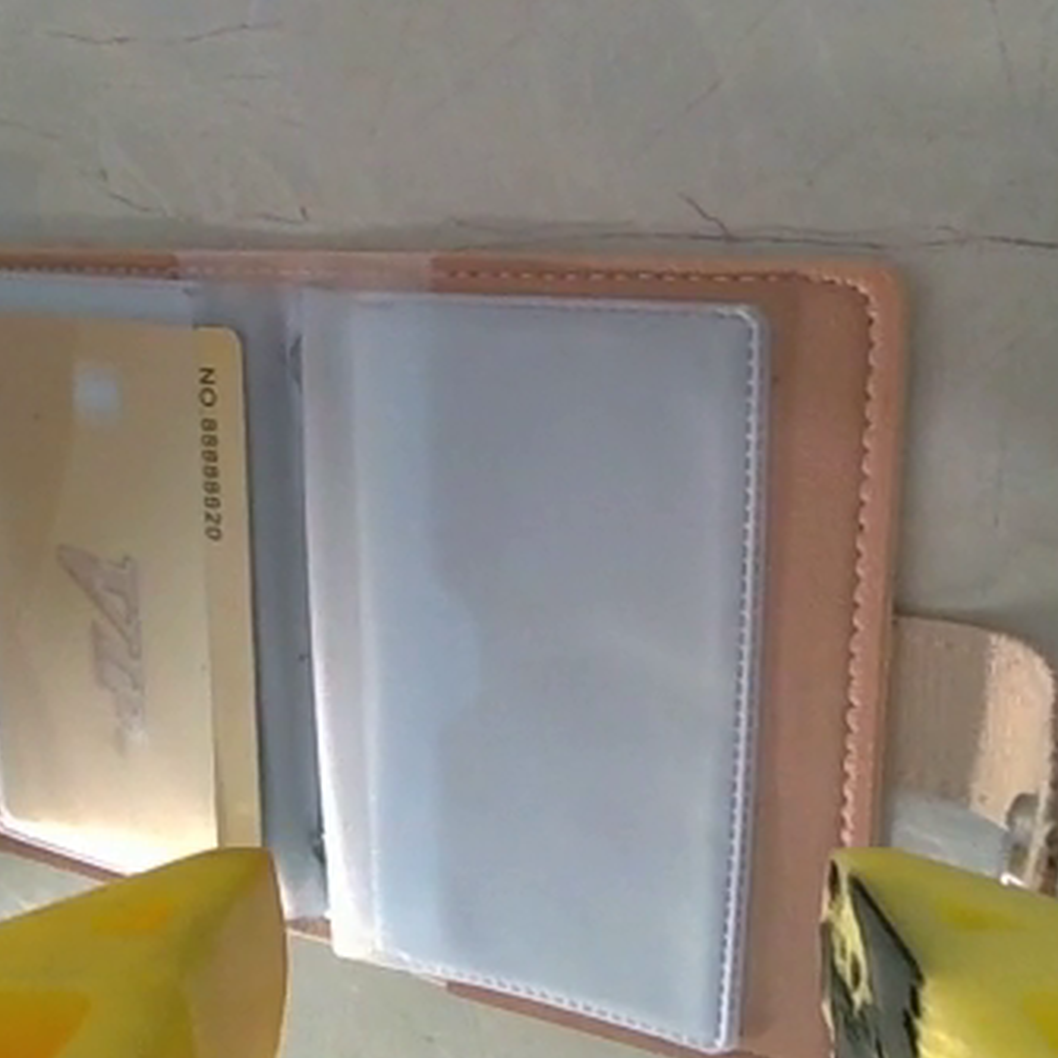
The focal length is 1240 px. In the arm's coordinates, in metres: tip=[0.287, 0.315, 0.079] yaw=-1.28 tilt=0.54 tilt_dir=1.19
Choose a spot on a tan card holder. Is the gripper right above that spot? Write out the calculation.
Tan card holder: at (659, 442)
Where the gripper would land: (772, 669)
Error right in the image ≈ -0.015 m
Error up in the image ≈ 0.026 m
Image right, in the arm's axes = (cos(yaw), sin(yaw)) = (cos(-1.28), sin(-1.28)) = (0.287, -0.958)
Image up, in the arm's axes = (-sin(yaw), cos(yaw)) = (0.958, 0.287)
Move = error right × image right + error up × image up = -0.015 × (0.287, -0.958) + 0.026 × (0.958, 0.287) = (0.021, 0.022) m
New position = tip + move = (0.287, 0.315) + (0.021, 0.022) = (0.308, 0.337) m
Length of the move = √(0.021² + 0.022²) = 0.030 m
Lined up (within 0.02 m)? 0.030 ≥ 0.02, so no
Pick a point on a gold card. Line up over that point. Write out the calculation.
Gold card: at (108, 467)
Where the gripper would land: (772, 669)
Error right in the image ≈ -0.103 m
Error up in the image ≈ 0.019 m
Image right, in the arm's axes = (cos(yaw), sin(yaw)) = (cos(-1.28), sin(-1.28)) = (0.287, -0.958)
Image up, in the arm's axes = (-sin(yaw), cos(yaw)) = (0.958, 0.287)
Move = error right × image right + error up × image up = -0.103 × (0.287, -0.958) + 0.019 × (0.958, 0.287) = (-0.011, 0.104) m
New position = tip + move = (0.287, 0.315) + (-0.011, 0.104) = (0.276, 0.419) m
Length of the move = √((-0.011)² + 0.104²) = 0.105 m
Lined up to begin with (within 0.02 m)? 0.105 ≥ 0.02, so no
